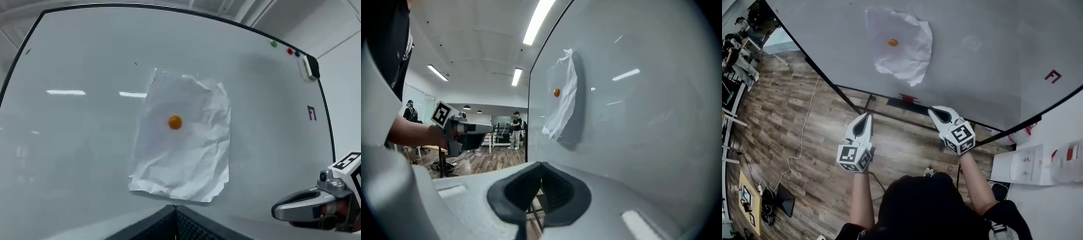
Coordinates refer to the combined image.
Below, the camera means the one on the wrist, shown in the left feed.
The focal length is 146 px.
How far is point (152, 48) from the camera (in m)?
0.376
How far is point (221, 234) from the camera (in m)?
0.065
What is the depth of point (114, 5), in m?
0.392
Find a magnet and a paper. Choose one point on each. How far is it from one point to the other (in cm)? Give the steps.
Magnet: at (174, 121), depth ≈ 33.6 cm
Paper: at (183, 138), depth ≈ 33.3 cm
Offset in the image plane ≈ 4.5 cm
Depth offset = 33.6 - 33.3 = 0.3 cm
Total distance = sqrt(offset in the image plane^2 + depth offset^2) = sqrt(4.5^2 + 0.3^2) = 4.5 cm
